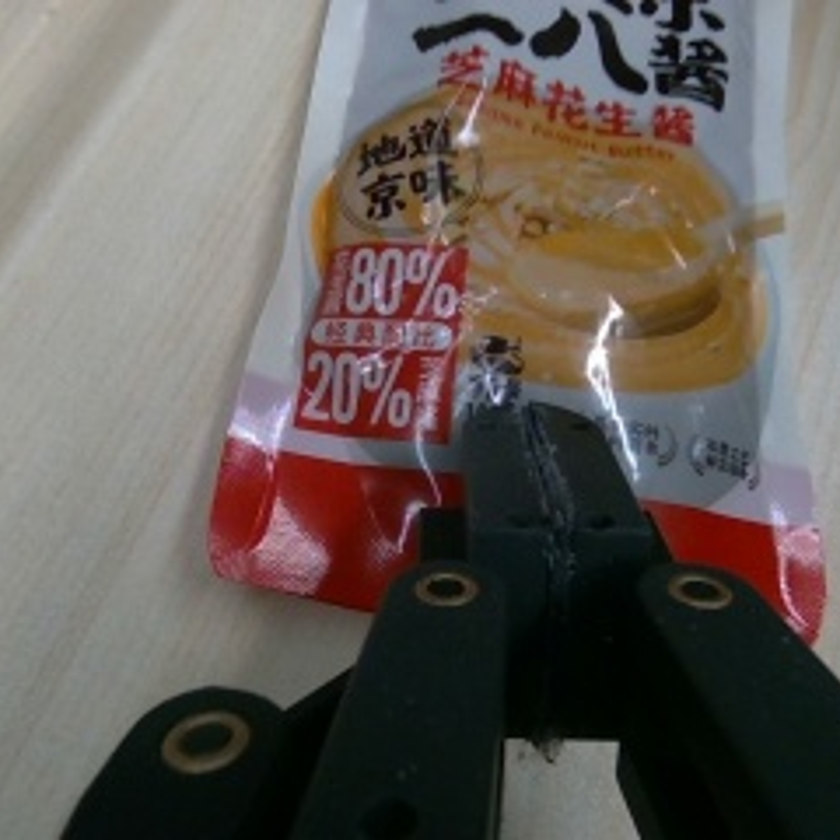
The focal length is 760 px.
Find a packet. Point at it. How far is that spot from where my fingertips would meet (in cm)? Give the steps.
Where the fingertips would meet: pixel (523, 470), depth ≈ 11.4 cm
Packet: pixel (537, 250), depth ≈ 11.7 cm
Forward = object depth − fingertip depth = 11.7 − 11.4 = 0.3 cm
Right of the fingertips ≈ 0.2 cm
Down from the fingertips ≈ -3.4 cm
Distance = √(forward² + right² + down²) = √(0.3² + 0.2² + (-3.4)²) = 3.4 cm
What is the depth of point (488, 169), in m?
0.121
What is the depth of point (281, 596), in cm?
11.1
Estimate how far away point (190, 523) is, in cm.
11.2
